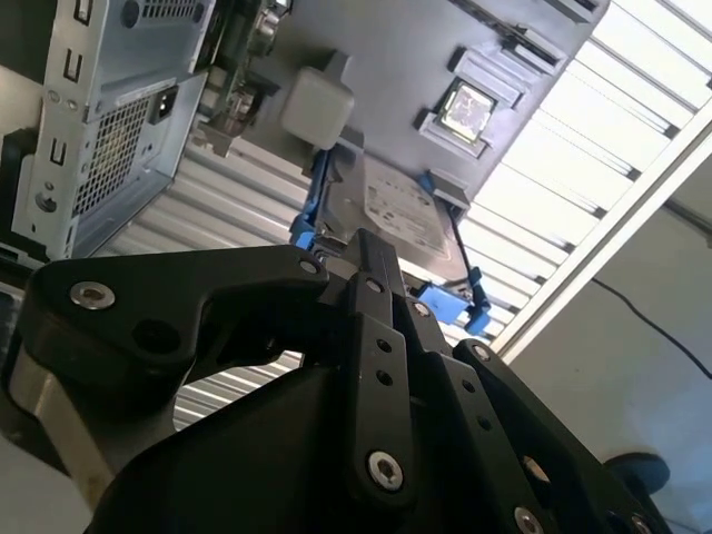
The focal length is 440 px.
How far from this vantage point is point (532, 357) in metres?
1.541

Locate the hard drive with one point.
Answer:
[396,211]

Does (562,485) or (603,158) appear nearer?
(562,485)

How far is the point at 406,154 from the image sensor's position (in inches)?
13.72

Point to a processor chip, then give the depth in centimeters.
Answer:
(467, 108), 32.3 centimeters

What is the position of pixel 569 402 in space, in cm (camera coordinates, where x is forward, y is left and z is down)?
(166.9, -81.7, 52.0)

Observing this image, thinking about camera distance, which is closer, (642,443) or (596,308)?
(596,308)

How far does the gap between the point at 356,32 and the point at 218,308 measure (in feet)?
0.909

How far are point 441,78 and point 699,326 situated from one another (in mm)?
1308

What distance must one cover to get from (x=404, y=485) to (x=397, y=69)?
0.309 m

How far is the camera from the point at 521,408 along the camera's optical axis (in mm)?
99

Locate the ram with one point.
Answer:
[237,67]

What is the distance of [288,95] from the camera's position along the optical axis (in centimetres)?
19.8

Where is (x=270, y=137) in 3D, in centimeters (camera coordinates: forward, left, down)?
(34.5, 6.6, -10.1)

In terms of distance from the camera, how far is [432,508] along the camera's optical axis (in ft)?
0.224

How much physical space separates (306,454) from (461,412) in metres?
0.031

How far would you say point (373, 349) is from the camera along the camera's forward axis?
3.48 inches

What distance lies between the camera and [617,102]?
0.334 metres

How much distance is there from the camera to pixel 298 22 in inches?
11.88

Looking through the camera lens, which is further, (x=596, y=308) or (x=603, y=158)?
(x=596, y=308)
